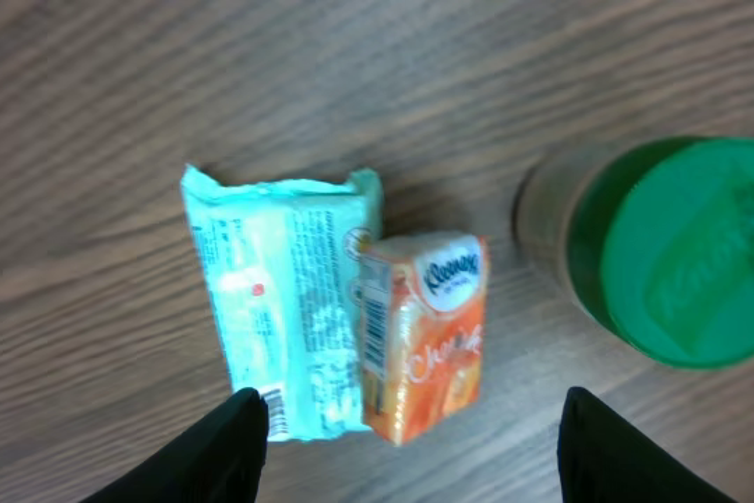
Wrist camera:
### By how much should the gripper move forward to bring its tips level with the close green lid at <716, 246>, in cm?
4.1

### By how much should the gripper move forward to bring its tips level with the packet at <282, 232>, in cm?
8.7

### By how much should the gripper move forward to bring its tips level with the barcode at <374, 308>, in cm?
7.0

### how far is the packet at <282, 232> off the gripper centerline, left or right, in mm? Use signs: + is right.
-46

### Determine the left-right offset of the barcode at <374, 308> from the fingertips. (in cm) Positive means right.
-1.1

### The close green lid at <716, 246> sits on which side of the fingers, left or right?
right

